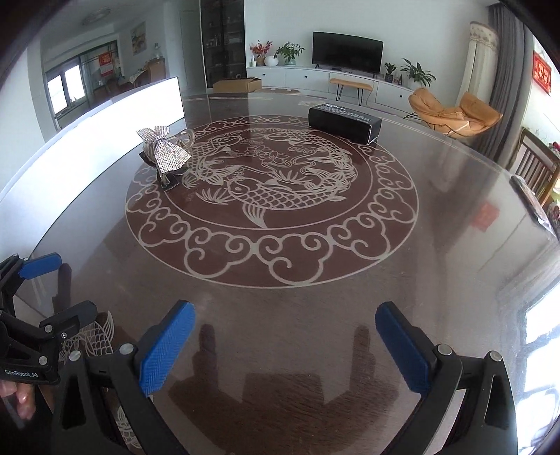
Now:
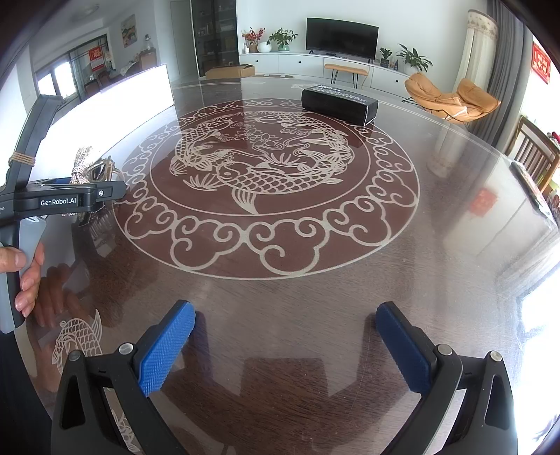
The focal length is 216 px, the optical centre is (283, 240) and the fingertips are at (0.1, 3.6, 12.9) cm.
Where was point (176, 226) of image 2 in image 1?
[190, 236]
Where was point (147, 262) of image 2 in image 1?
[162, 269]
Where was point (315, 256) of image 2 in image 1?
[320, 268]
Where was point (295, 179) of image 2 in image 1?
[302, 196]
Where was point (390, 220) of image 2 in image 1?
[389, 235]
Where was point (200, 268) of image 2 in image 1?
[213, 277]
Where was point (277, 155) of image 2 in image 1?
[285, 173]
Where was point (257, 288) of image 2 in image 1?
[266, 296]
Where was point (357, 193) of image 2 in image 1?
[359, 210]
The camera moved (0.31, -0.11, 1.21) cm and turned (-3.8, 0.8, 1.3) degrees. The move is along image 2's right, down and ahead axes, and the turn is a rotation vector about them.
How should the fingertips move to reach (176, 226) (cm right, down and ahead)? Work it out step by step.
In image 1: (190, 236)
Lens distortion: too large to triangulate
Depth by eye ≈ 14.9 cm
Right of the camera ≈ -8.1 cm
Down from the camera ≈ -1.1 cm
From the fingertips = (right, down, depth) - fingertips = (-8.1, -1.1, 14.9) - (0.1, 3.6, 12.9) = (-8.2, -4.7, 2.0) cm
Between the fingers? no
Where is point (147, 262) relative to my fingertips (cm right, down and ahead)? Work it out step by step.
In image 1: (162, 269)
Lens distortion: too large to triangulate
Depth by eye ≈ 13.1 cm
Right of the camera ≈ -9.7 cm
Down from the camera ≈ 1.5 cm
From the fingertips = (right, down, depth) - fingertips = (-9.7, 1.5, 13.1) - (0.1, 3.6, 12.9) = (-9.8, -2.1, 0.2) cm
Between the fingers? no
